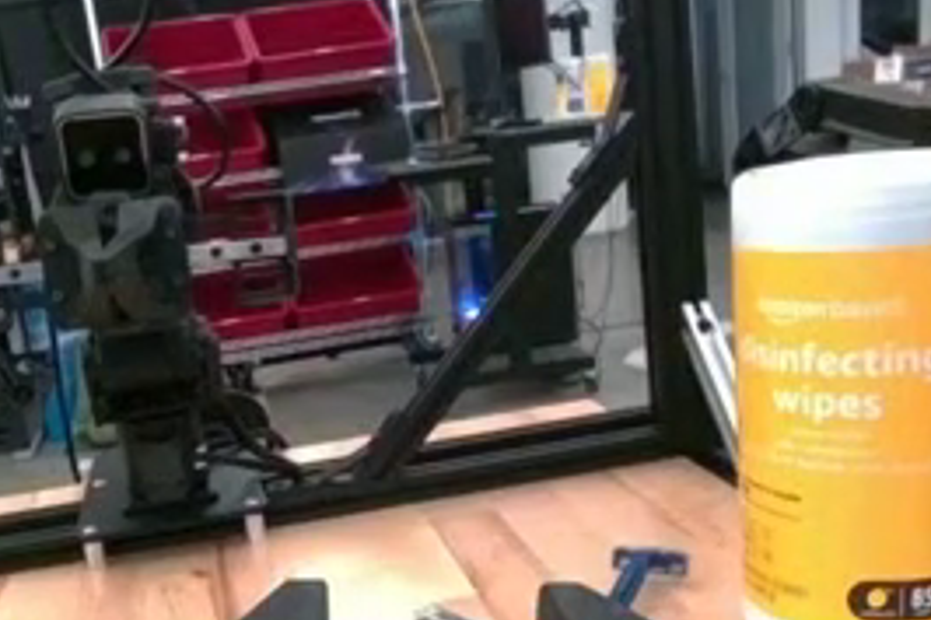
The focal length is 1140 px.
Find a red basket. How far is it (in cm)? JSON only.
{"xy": [320, 36], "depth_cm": 432.2}
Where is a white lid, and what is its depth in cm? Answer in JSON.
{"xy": [890, 194], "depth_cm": 41.2}
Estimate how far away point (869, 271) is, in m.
0.423
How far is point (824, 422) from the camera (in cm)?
45.0
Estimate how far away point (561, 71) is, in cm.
395.1
